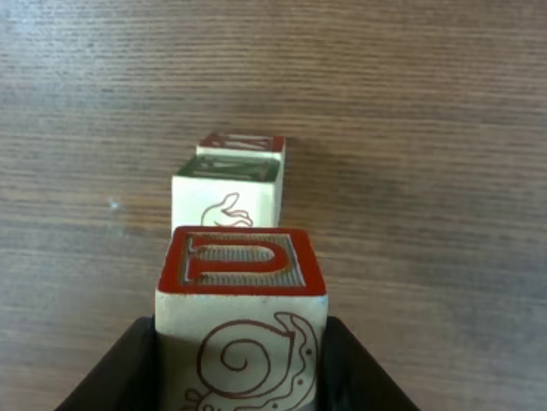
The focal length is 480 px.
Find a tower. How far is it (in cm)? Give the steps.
Location: (228, 189)
Edges: (172, 181), (283, 181)
Size in the image = 283 - 172 = 111 px
Actual size: about 3.2 cm
Depth = focal length * actual size / size in the image = 480 * 3.2 / 111 = 13.8 cm
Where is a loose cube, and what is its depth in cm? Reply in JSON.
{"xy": [243, 306], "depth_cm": 8.1}
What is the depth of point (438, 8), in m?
0.173
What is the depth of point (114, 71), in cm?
19.5
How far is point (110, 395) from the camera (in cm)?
6.4
